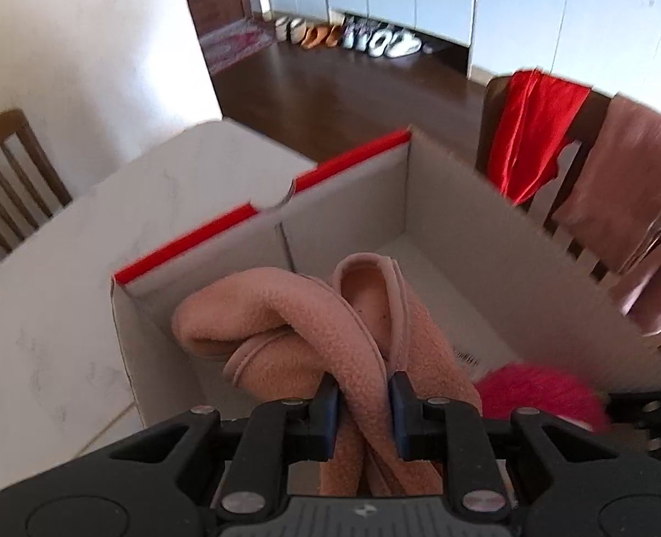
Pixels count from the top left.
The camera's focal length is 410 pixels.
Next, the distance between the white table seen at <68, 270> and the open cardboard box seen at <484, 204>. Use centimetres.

approx. 40.2 centimetres

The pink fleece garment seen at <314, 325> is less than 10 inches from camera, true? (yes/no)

yes

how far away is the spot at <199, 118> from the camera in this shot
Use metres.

approx. 1.247 metres

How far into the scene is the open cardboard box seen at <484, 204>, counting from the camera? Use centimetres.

approx. 22.8 centimetres

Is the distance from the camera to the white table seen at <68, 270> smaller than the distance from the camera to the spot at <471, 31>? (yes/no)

yes

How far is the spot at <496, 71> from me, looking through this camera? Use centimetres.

approx. 169.6 centimetres

